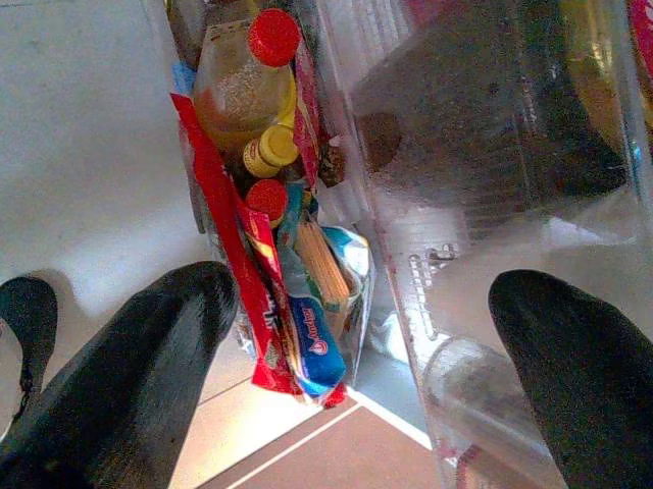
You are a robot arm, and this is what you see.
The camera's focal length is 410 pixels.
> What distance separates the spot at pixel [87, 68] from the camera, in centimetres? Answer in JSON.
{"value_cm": 57.5}
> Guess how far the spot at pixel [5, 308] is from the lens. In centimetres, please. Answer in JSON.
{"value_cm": 51.9}
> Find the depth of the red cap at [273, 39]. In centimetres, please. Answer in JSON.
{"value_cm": 17.3}
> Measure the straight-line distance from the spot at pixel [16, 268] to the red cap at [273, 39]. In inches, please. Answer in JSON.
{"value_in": 21.7}
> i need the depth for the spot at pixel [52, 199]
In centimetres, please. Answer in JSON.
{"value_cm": 56.1}
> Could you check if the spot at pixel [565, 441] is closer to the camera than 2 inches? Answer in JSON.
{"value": false}
